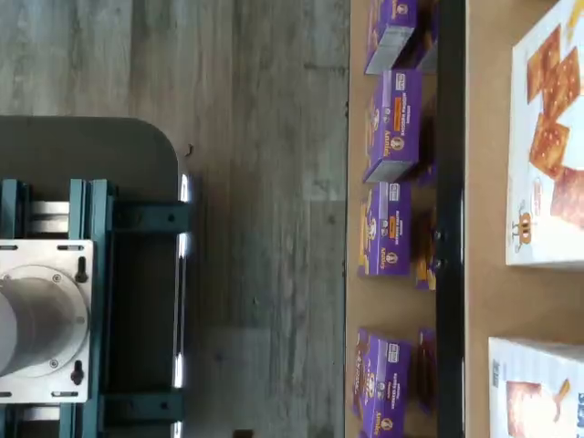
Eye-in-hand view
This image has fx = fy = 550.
Pick the farther one: the spot at (38, 74) or the spot at (115, 141).
The spot at (38, 74)
From this vantage point, how far off is the spot at (551, 152)?
Around 28.5 centimeters
The spot at (259, 291) is how far from the camera?
Around 104.4 centimeters
